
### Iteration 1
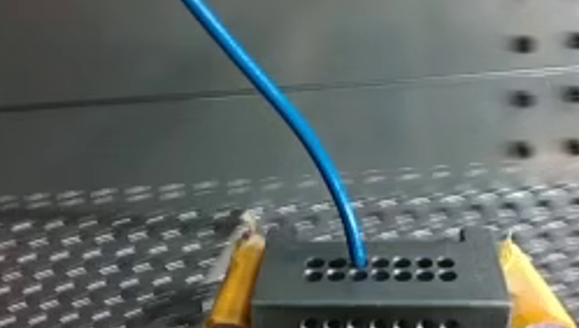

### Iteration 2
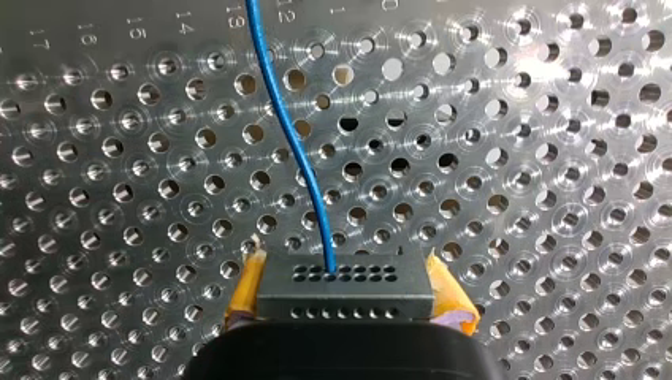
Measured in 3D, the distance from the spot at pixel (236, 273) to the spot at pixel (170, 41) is 10.3 centimetres.

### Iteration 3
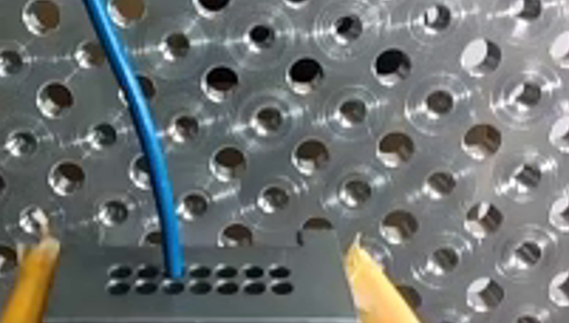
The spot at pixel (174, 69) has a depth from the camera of 19.9 centimetres.
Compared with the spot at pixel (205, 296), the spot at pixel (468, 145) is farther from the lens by 10.0 centimetres.
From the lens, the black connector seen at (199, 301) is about 11.1 centimetres away.

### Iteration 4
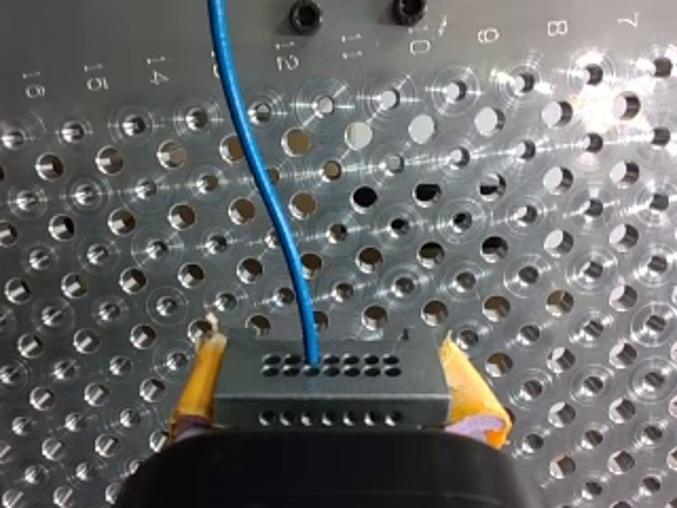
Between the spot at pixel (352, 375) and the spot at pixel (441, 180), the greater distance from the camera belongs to the spot at pixel (441, 180).
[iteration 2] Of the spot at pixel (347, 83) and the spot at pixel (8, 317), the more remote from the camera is the spot at pixel (8, 317).
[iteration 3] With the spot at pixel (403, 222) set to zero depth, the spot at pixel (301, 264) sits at -9.8 centimetres.

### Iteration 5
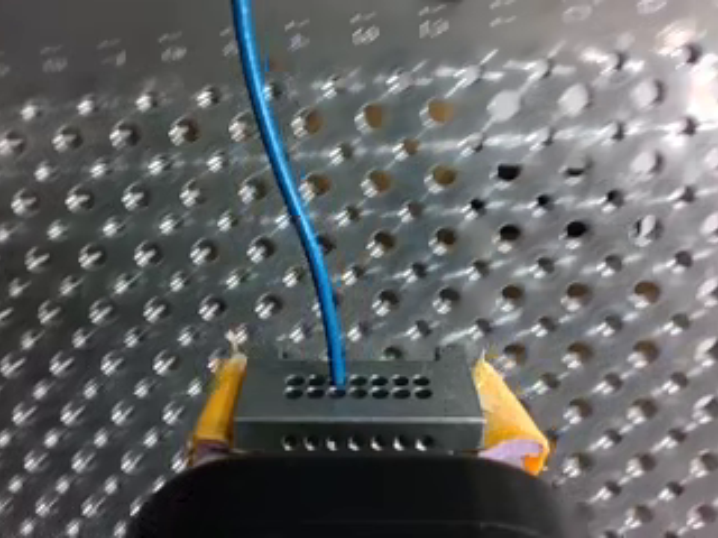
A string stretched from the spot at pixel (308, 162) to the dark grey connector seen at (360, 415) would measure 12.1 centimetres.
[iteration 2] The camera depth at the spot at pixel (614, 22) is 18.4 centimetres.
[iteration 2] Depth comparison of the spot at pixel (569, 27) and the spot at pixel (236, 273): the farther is the spot at pixel (236, 273).
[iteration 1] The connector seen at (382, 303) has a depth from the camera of 10.7 centimetres.
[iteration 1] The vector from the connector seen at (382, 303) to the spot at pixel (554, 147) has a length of 31.7 centimetres.
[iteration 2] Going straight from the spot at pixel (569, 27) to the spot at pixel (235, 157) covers 14.4 centimetres.
